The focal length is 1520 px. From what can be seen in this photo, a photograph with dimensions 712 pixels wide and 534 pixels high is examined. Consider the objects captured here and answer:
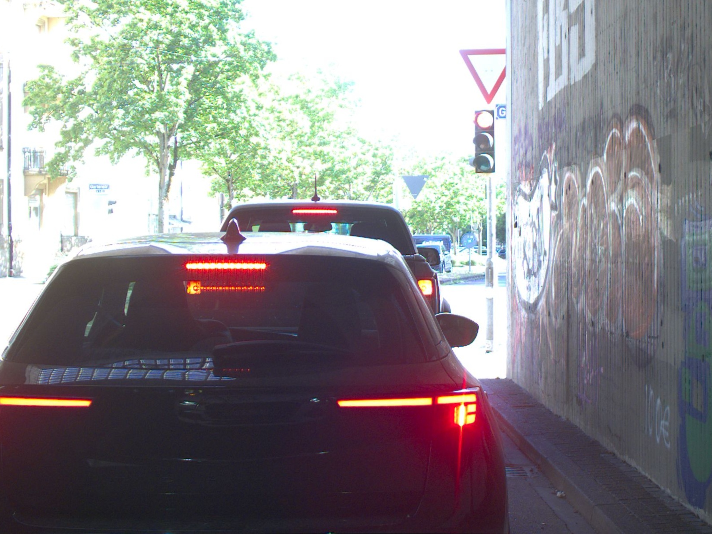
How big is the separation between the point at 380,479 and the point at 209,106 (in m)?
53.2

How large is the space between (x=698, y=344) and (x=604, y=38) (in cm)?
345

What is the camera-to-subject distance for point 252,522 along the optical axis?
14.2 feet

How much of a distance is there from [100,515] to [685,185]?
4.79m

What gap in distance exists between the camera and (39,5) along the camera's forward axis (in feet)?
202

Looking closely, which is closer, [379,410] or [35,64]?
[379,410]

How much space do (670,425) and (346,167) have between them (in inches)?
2748

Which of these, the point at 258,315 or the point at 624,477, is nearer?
the point at 258,315

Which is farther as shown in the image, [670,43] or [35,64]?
[35,64]

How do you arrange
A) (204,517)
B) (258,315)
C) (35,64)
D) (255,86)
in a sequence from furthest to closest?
1. (35,64)
2. (255,86)
3. (258,315)
4. (204,517)

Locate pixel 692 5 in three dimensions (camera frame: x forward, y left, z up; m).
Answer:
(8.15, -1.80, 1.39)

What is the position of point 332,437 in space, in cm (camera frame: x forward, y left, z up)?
(433, 7, -48)

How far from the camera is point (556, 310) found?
43.3 feet

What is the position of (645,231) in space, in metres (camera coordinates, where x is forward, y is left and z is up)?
(9.41, -1.79, 0.22)

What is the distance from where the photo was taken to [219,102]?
60.3 m

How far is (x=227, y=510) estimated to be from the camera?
4289 millimetres

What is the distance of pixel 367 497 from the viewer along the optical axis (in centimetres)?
433

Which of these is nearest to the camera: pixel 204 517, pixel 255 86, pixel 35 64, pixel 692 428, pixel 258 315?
pixel 204 517

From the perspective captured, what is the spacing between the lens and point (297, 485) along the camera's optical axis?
171 inches

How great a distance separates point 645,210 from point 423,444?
5.26 metres

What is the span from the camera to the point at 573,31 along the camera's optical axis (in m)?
12.1

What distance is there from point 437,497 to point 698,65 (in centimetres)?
429

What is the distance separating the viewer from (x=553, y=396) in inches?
514
